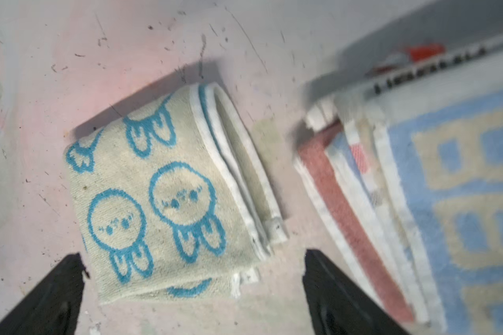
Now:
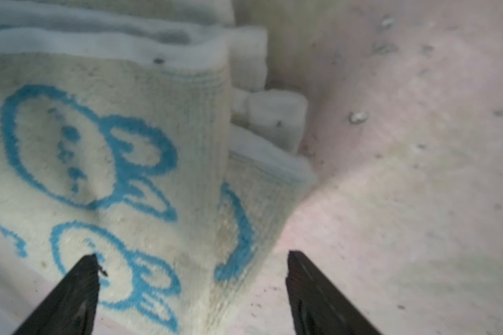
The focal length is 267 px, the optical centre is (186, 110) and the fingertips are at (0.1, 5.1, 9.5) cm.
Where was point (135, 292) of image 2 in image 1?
[119, 251]
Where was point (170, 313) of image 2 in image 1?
[127, 275]
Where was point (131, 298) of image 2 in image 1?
[112, 249]
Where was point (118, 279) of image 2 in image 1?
[118, 239]
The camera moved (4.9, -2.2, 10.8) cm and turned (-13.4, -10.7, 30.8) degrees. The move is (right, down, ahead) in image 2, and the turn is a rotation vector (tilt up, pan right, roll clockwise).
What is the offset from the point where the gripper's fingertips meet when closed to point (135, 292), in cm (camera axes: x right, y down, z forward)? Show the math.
Match in image 1: (119, 251)
Lens distortion: small
Without the rotation = (119, 251) rotated by (13.4, 10.7, -30.8) degrees = (230, 181)
Parallax in y = 181 − 292 = -111 px
Pixels from centre = 181 − 110 = 71 px
Depth = (focal length × move down − pixels from centre × move ahead) / parallax = (267 × (-2.2) − 71 × 10.8) / (-111) = (-587.4 − 766.8) / (-111) = -1354.2 / (-111) = 12.2 cm
Right of the camera ≈ -2.4 cm
Down from the camera ≈ 7.7 cm
Offset = (right, down, depth) − fingertips = (-2.4, 7.7, 12.2) − (0.1, 5.1, 9.5) = (-2.5, 2.6, 2.7) cm
Would the fingertips close on that exact spot? no
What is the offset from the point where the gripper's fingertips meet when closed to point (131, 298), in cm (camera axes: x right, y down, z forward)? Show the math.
Match in image 1: (112, 249)
Lens distortion: small
Without the rotation = (112, 249) rotated by (13.4, 10.7, -30.8) degrees = (223, 182)
Parallax in y = 182 − 298 = -116 px
Pixels from centre = 182 − 110 = 72 px
Depth = (focal length × move down − pixels from centre × move ahead) / parallax = (267 × (-2.2) − 72 × 10.8) / (-116) = (-587.4 − 777.6) / (-116) = -1365 / (-116) = 11.8 cm
Right of the camera ≈ -2.4 cm
Down from the camera ≈ 7.8 cm
Offset = (right, down, depth) − fingertips = (-2.4, 7.8, 11.8) − (0.1, 5.1, 9.5) = (-2.5, 2.7, 2.3) cm
Would the fingertips close on that exact spot? no
